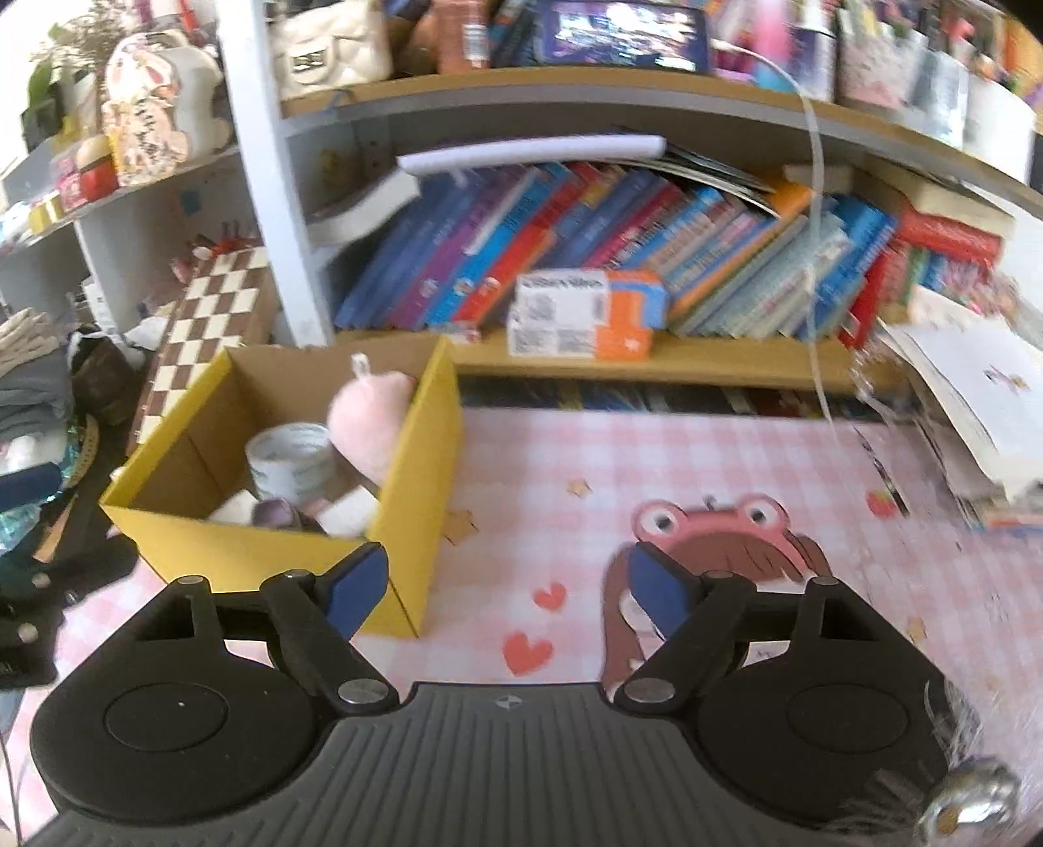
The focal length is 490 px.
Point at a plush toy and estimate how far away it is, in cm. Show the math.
Position in the image: (371, 407)
Opposite edges: (350, 462), (385, 373)
Size in the image = √((385 - 350)² + (462 - 373)²) = 96 px
Physical size ≈ 7.9 cm
Distance from the camera = focal length · physical size / size in the image = 490 · 7.9 / 96 = 40.3 cm
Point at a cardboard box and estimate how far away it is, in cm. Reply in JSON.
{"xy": [190, 466], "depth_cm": 37.3}
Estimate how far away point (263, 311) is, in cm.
49.0
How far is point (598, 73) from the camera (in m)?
0.302
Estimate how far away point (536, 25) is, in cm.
32.2
